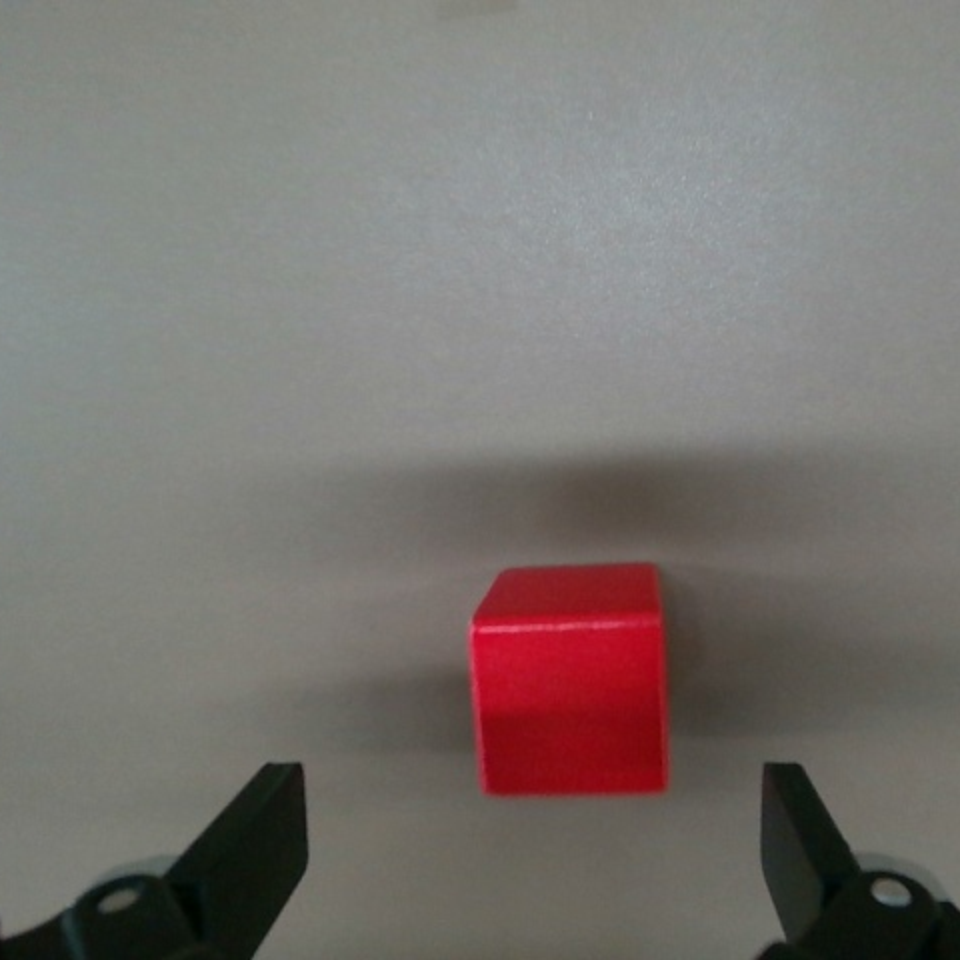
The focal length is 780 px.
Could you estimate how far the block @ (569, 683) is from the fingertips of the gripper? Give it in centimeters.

4 centimeters.

